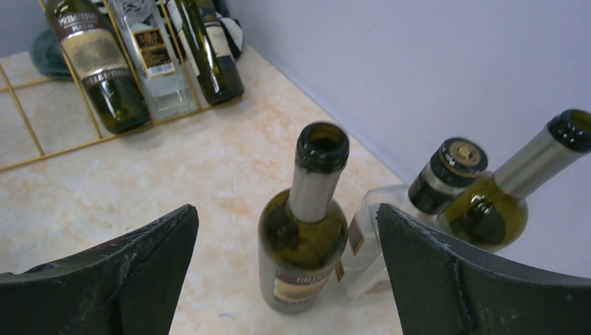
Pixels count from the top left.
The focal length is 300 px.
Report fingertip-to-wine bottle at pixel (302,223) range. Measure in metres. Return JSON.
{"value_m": 0.067}
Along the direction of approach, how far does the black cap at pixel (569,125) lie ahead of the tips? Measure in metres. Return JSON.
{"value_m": 0.059}
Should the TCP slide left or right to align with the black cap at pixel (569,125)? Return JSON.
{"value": "right"}
